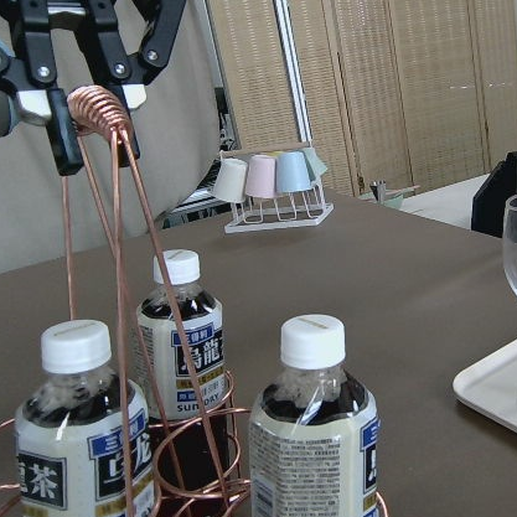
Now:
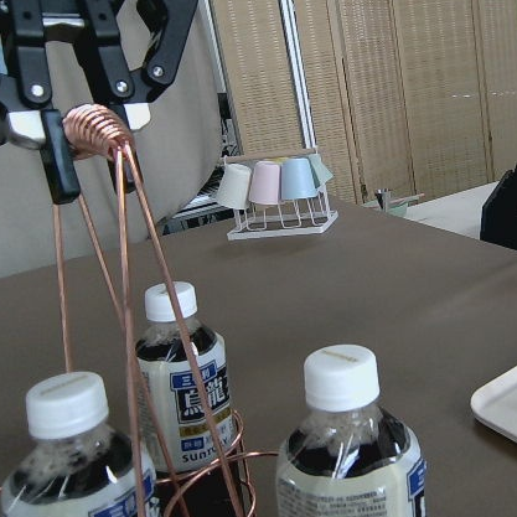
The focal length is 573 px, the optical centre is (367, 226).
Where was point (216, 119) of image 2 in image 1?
[214, 114]
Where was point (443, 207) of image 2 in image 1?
[437, 199]
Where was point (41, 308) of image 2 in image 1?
[43, 301]
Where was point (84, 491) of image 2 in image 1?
moved
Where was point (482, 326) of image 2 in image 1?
[469, 313]
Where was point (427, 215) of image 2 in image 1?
[421, 206]
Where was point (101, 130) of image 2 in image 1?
moved
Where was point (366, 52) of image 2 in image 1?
[361, 46]
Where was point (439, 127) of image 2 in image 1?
[435, 119]
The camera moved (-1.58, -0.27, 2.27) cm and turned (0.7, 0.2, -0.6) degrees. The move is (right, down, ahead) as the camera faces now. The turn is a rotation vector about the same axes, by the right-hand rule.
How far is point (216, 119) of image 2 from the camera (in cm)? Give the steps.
Same point in image 1: (214, 114)
Lens distortion: small
Without the rotation = (214, 114) rotated by (-0.7, -0.2, 0.6) degrees = (213, 120)
Parallax in x = 213 − 216 = -3 px, too small to triangulate
Depth by eye ≈ 211.0 cm
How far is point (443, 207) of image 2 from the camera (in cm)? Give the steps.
Same point in image 1: (437, 199)
Lens distortion: small
Without the rotation = (437, 199) rotated by (-0.7, -0.2, 0.6) degrees = (435, 207)
Parallax in x = 435 − 443 = -8 px, too small to triangulate
Depth by eye ≈ 167.1 cm
